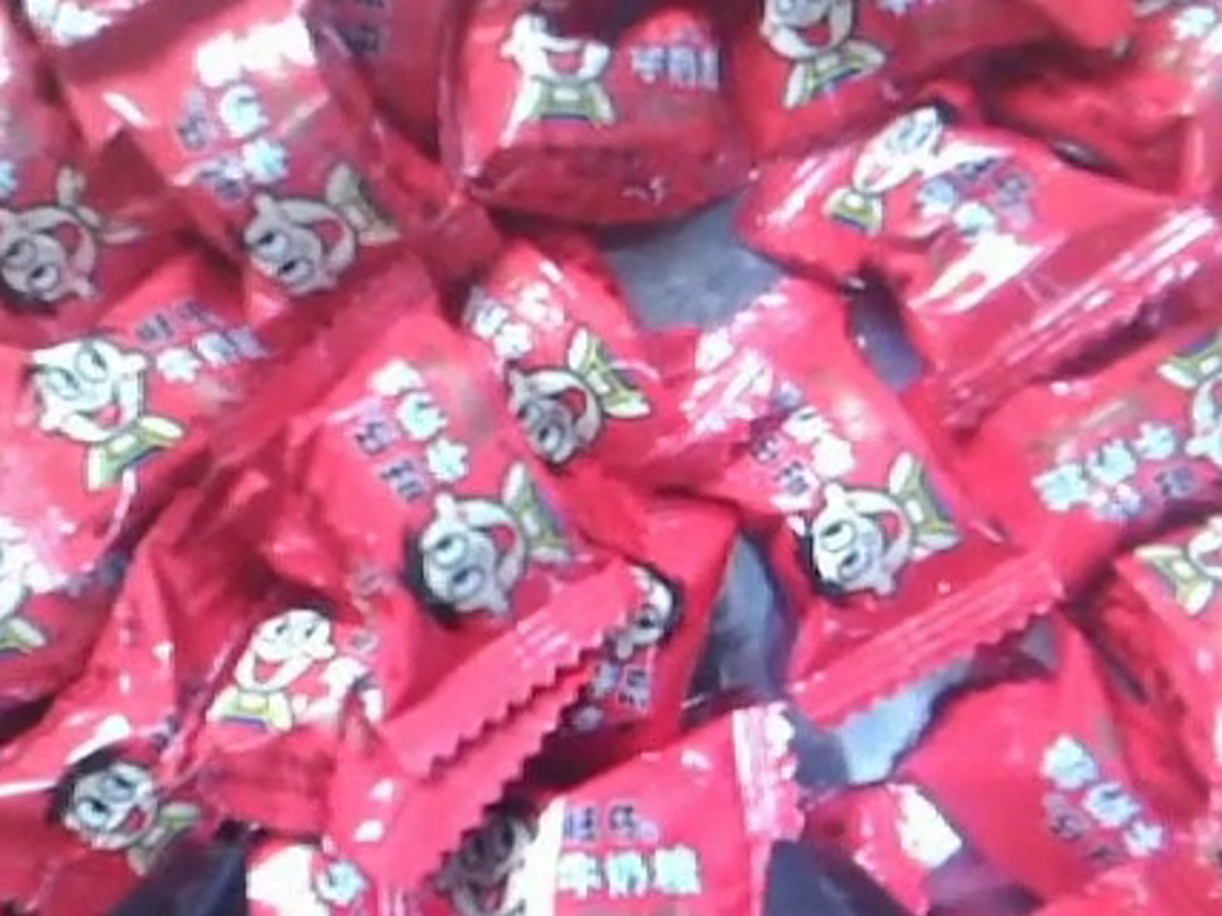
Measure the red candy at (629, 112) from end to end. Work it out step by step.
Actual size ≈ 3.0 cm
Edge pixels: (458, 104), (735, 118)
Size in the image = √((735 − 458)² + (118 − 104)²) = 277 px
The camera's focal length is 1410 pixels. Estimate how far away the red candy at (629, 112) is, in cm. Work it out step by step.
Depth = focal length × actual size ÷ size in the image = 1410 × 3.0 ÷ 277 = 15.3 cm
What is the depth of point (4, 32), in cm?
14.8
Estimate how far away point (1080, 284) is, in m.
0.14
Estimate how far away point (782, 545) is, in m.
0.14
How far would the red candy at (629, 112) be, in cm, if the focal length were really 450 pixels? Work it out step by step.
Depth = focal length × actual size ÷ size in the image = 450 × 3.0 ÷ 277 = 4.9 cm
